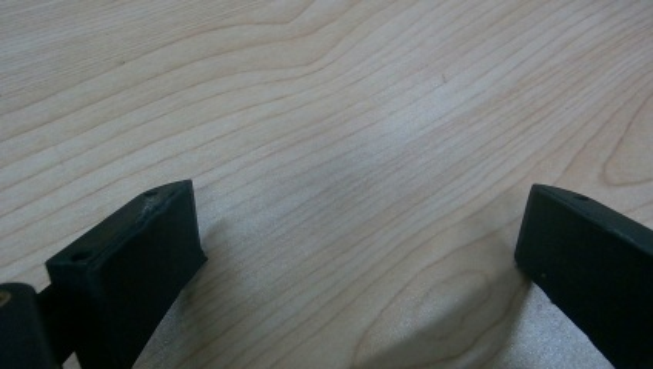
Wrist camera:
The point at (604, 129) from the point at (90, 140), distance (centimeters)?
about 17.8 cm

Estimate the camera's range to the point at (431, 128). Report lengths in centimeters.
about 11.6 cm

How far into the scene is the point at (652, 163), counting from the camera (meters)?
about 0.110 m

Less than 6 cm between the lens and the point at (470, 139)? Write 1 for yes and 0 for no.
0

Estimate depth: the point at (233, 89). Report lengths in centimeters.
about 12.3 cm

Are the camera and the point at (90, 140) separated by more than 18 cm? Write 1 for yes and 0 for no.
0

